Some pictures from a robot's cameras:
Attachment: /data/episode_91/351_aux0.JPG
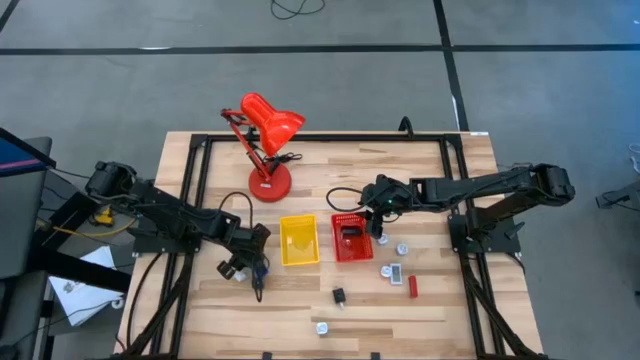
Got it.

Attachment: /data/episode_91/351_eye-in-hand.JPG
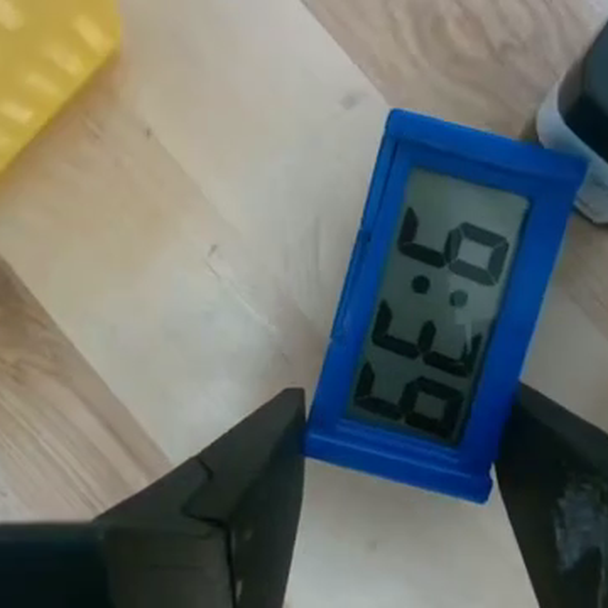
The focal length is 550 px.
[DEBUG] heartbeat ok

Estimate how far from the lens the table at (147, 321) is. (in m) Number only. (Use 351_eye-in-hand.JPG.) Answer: 0.122
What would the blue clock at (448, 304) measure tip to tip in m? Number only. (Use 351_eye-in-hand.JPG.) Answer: 0.062
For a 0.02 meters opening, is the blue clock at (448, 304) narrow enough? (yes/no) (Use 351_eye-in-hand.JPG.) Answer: no
